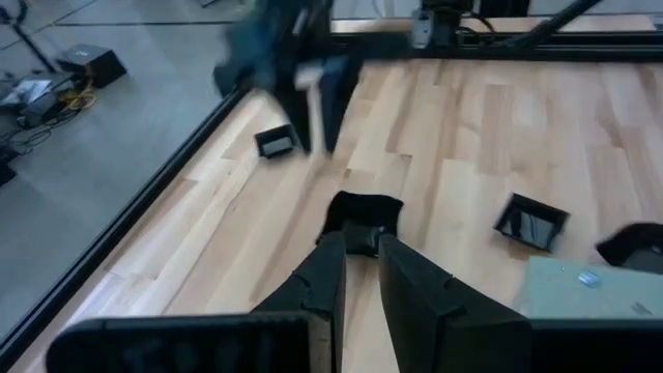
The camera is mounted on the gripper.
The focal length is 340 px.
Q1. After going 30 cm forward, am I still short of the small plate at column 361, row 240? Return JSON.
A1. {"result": false}

